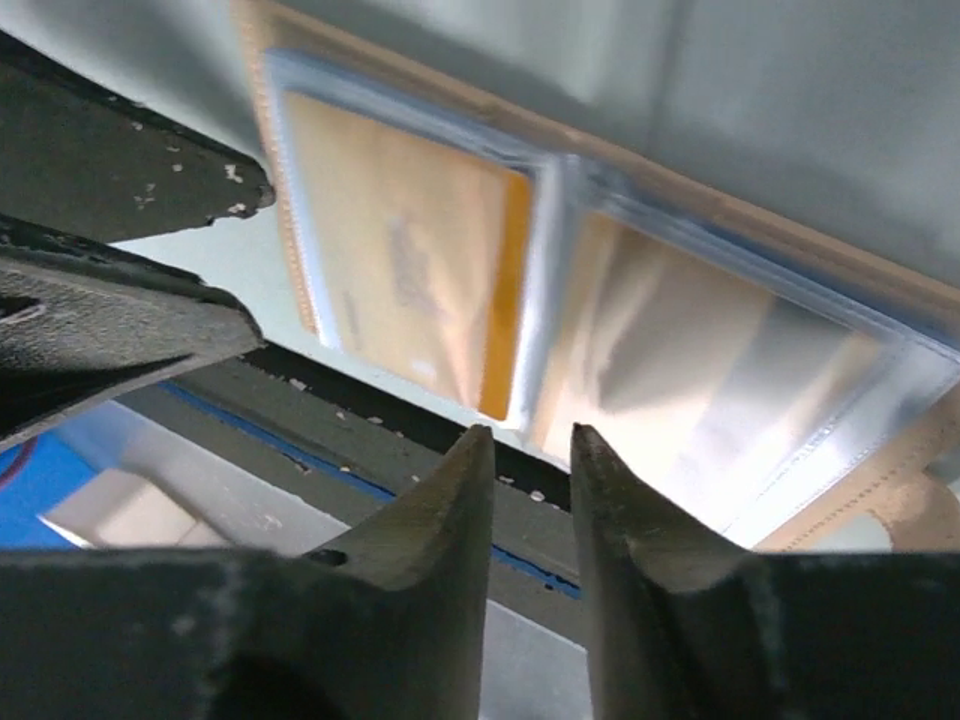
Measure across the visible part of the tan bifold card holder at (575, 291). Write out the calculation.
Physical span ≈ 16.0 cm
Edge pixels: (275, 175), (940, 454)
Span in the image = sqrt((940 - 275)^2 + (454 - 175)^2) = 721 px
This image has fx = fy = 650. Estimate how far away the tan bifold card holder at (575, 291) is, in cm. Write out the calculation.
Depth = focal length * physical span / span in the image = 650 * 16.0 / 721 = 14.4 cm
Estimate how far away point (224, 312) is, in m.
0.117
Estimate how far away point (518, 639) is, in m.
0.347
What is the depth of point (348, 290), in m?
0.178
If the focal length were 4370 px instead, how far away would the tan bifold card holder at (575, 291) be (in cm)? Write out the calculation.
Depth = focal length * physical span / span in the image = 4370 * 16.0 / 721 = 97.0 cm
